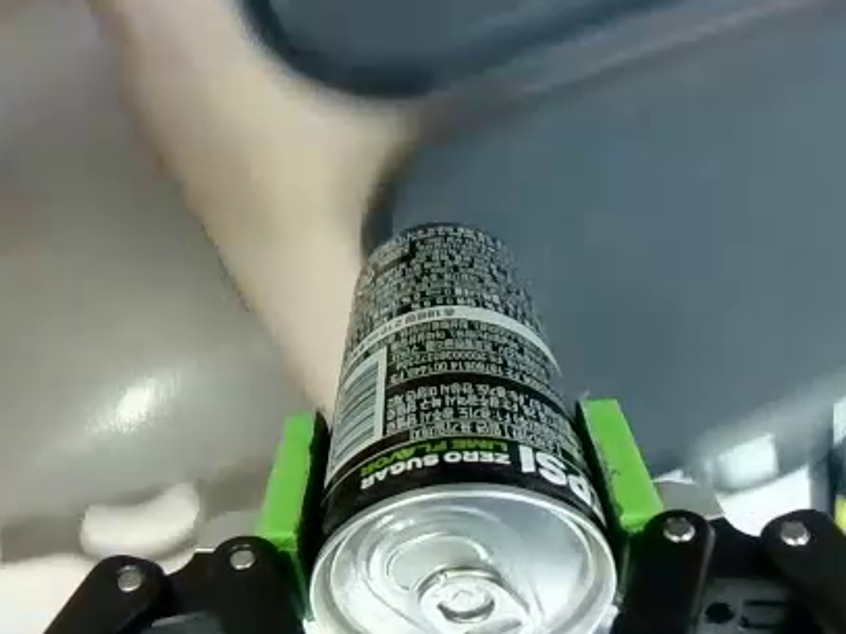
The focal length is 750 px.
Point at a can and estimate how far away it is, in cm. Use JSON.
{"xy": [466, 566], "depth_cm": 11.0}
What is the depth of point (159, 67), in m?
0.278
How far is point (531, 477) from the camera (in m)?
0.108
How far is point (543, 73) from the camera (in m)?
0.295
